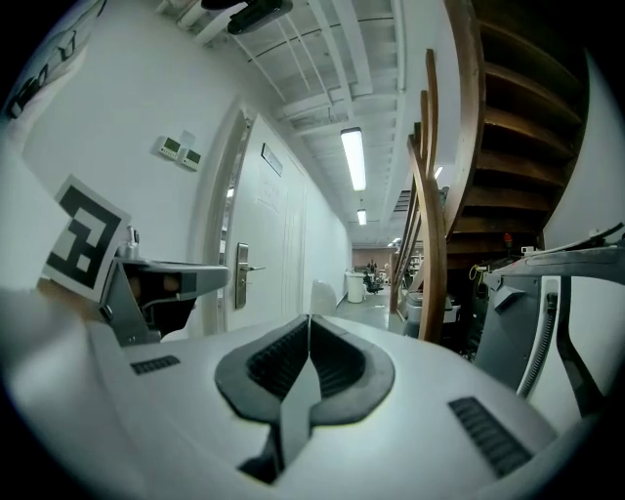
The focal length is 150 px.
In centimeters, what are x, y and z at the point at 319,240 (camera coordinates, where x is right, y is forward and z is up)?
(11.3, 205.2, 5.8)

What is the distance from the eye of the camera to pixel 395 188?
233.2 centimetres

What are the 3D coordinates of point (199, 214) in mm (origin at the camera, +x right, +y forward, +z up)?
(-507, 566, 138)

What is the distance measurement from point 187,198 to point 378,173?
8.420ft

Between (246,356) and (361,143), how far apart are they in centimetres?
168.2

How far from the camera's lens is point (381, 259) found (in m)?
3.746

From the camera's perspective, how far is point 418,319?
1.174m

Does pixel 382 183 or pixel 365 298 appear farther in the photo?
pixel 365 298

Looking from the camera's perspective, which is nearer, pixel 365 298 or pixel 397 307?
pixel 397 307

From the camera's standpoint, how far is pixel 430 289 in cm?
95.8

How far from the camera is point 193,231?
549 millimetres

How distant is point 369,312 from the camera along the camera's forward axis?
9.350 ft

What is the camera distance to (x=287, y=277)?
1.229 metres

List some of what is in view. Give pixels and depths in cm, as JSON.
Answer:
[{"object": "wooden post", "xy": [428, 243], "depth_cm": 103.5}]

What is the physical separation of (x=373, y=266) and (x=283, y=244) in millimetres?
3248

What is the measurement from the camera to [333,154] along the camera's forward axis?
1.906 m

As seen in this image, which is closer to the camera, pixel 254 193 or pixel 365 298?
pixel 254 193

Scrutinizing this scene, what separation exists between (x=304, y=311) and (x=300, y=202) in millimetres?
1167
